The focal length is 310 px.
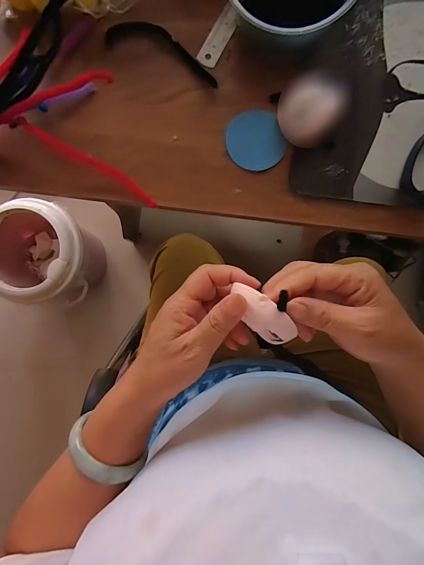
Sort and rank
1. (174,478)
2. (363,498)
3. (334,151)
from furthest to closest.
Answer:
(334,151) → (174,478) → (363,498)

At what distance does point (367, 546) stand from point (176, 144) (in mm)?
333

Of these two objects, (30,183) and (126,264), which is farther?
(126,264)

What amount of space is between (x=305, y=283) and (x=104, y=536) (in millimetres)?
211

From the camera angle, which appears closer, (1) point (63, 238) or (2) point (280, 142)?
(2) point (280, 142)

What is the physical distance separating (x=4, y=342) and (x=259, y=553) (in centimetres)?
134.1

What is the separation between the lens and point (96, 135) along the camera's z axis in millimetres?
295

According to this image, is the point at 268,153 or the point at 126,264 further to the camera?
the point at 126,264

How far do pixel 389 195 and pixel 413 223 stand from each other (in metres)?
0.035

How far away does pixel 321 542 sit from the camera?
0.179 meters

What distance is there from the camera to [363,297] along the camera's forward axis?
0.730ft

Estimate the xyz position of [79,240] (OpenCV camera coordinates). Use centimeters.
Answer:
(-31.5, -10.0, 73.1)

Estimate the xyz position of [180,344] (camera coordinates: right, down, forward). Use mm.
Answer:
(-23, 46, 229)

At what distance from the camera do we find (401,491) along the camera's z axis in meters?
0.197

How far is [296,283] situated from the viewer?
0.224m

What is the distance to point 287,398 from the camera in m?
0.291

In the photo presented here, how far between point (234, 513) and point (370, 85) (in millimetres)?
376

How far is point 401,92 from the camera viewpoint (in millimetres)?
294

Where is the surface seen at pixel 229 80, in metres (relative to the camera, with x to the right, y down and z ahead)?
(0.017, -0.196, 0.297)

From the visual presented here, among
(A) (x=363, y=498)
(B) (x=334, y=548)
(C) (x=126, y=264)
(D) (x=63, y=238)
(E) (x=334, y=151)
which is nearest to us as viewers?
(B) (x=334, y=548)

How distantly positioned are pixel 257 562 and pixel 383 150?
0.338m

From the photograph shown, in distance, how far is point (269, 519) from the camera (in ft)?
0.638

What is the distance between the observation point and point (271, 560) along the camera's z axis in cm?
17.6
